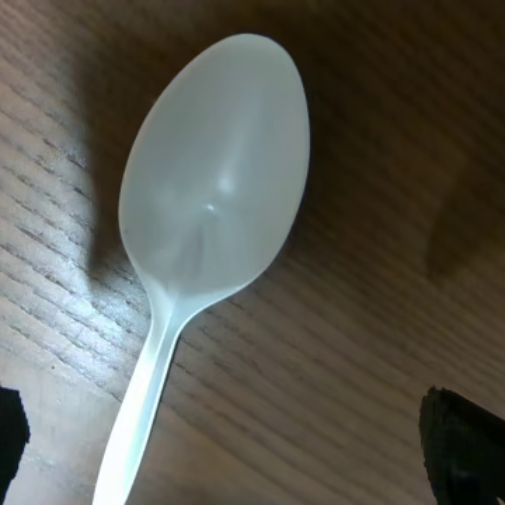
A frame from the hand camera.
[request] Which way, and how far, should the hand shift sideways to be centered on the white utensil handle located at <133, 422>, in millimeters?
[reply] 25 mm left
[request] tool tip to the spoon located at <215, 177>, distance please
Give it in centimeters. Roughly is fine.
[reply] approx. 5 cm
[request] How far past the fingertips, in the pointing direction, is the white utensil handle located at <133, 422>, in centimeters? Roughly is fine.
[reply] approx. 3 cm
